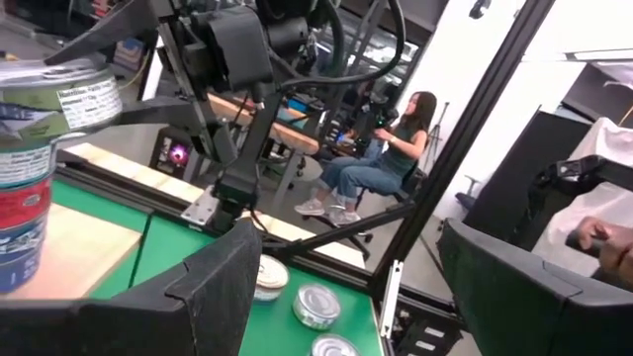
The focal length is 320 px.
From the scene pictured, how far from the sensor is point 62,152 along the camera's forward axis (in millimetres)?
675

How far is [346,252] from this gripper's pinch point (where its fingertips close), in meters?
0.758

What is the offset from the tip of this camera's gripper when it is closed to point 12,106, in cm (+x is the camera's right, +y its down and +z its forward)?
(-18.4, -6.2, 7.0)

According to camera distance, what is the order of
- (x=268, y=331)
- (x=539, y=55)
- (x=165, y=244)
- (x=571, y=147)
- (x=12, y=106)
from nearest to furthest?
1. (x=12, y=106)
2. (x=268, y=331)
3. (x=165, y=244)
4. (x=571, y=147)
5. (x=539, y=55)

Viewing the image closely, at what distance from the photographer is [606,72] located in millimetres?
3933

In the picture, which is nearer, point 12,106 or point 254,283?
point 254,283

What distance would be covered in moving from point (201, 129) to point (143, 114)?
0.045m

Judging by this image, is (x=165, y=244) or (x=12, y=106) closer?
(x=12, y=106)

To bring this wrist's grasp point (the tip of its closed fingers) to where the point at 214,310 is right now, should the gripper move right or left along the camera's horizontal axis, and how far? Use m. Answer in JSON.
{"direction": "left", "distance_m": 0.033}

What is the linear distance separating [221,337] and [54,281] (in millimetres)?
275

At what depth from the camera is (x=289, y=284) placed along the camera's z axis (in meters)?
0.630

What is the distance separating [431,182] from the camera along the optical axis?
638 millimetres

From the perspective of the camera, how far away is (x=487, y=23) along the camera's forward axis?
4.123 m

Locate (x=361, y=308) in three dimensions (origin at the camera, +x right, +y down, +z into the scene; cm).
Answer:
(8.7, 26.2, 66.0)

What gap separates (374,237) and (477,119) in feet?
8.621

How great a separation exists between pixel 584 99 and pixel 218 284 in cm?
535.4

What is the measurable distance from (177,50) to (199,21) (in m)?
0.030

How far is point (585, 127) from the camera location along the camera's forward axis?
2611 mm

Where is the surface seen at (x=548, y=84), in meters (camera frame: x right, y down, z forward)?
(2.567, -1.086, 3.554)

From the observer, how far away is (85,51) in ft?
0.707

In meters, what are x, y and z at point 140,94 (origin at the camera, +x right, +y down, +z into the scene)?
(-1.980, -0.963, 3.524)

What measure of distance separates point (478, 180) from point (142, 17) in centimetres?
428.4

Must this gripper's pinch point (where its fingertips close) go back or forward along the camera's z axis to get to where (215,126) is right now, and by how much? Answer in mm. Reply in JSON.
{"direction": "forward", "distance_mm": 175}

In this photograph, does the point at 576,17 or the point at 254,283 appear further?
the point at 576,17

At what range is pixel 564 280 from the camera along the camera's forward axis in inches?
2.51

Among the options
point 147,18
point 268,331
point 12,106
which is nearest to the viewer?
point 12,106

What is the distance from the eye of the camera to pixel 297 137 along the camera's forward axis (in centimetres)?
189.9
